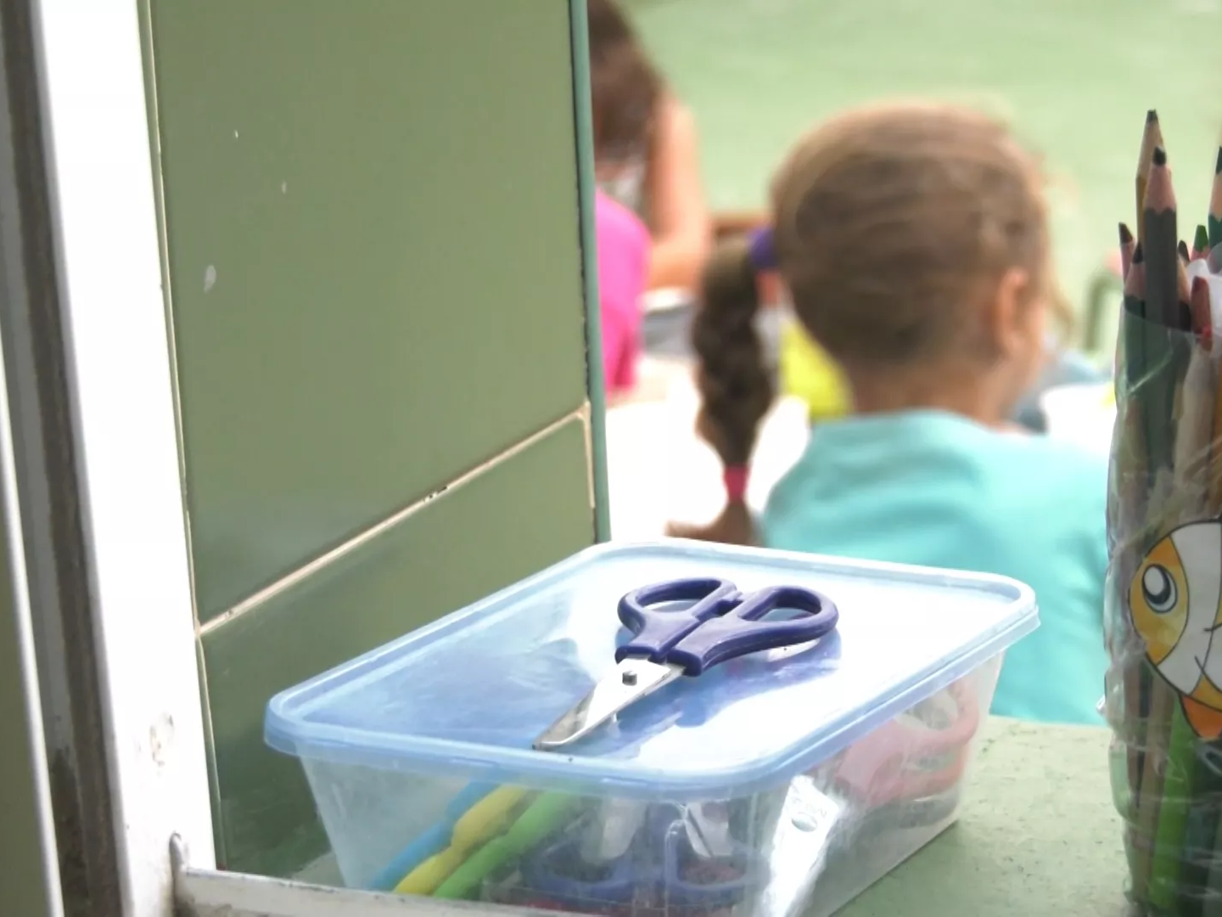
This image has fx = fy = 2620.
**Could you estimate how far the blue container lid is from the camera? In inches, please. Format: JSON**
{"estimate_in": 25.7}

**How much is the distance from the pair of scissors near <691, 640> to the blue container lid near <682, 725>? In inches, please. Format: JSON**
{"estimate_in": 1.4}

**how far apart the surface at <131, 488> and the surface at <75, 729>
In inches, please. Format: JSON**
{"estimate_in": 2.3}

**I'd like the distance from the camera to the pair of scissors near <691, 640>. In inches, please. Format: JSON**
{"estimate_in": 26.8}

**How much larger is the depth of the surface at <1065, 745> than that of the surface at <182, 110>? In inches, please. Format: JSON**
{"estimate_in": 6.5}

**Find the real distance, not the image one, between the surface at <182, 110> and the surface at <1065, 745>. In inches, please. Format: JSON**
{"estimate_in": 13.2}

**Guess how far the surface at <131, 488> is from the lens. In inches, please. Format: JSON**
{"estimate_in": 24.8}

**Is the surface at <75, 729> at less than 30 in from the camera? Format: JSON**
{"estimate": true}

